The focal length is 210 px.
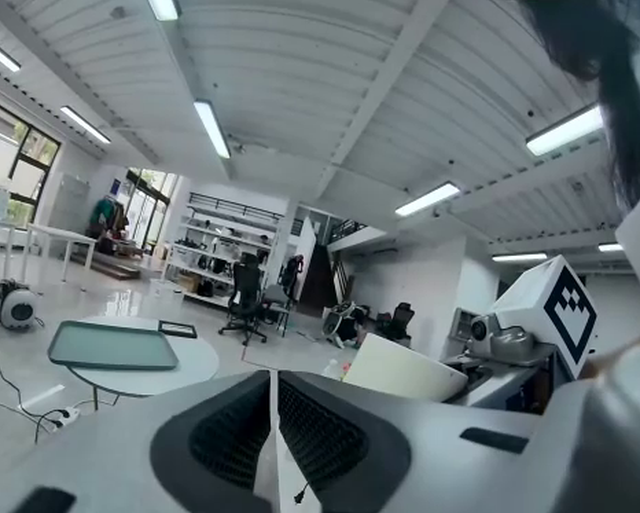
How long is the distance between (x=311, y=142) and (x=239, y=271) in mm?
2053

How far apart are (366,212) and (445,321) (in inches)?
113.67

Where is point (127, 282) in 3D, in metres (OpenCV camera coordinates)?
(-3.619, 0.455, 2.867)

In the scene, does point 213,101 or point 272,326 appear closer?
point 213,101

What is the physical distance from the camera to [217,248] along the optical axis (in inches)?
143.40

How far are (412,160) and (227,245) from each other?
133.20 inches

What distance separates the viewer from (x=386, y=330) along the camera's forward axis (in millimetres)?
4692

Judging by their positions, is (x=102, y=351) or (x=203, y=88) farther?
(x=203, y=88)

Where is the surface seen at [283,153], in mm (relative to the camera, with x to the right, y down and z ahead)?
(-492, -1535, 2895)

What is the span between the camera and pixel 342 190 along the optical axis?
13.214 feet

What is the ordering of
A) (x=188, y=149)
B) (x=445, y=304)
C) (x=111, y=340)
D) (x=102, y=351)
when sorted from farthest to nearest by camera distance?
(x=445, y=304) → (x=188, y=149) → (x=111, y=340) → (x=102, y=351)

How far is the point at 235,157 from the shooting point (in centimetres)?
345.4

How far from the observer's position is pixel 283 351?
2603mm

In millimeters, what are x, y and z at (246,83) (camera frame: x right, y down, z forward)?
(-703, -1924, 1830)

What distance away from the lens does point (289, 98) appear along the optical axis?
6.703ft

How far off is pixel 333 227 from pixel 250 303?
3621 mm

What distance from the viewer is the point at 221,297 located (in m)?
3.72

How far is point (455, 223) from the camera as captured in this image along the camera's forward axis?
3935 millimetres

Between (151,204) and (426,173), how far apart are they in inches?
239.12

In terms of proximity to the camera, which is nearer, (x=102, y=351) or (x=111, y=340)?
(x=102, y=351)

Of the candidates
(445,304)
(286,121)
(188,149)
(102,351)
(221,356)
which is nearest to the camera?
(102,351)

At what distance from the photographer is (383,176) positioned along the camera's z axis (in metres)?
3.24

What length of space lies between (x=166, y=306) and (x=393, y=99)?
3.99m
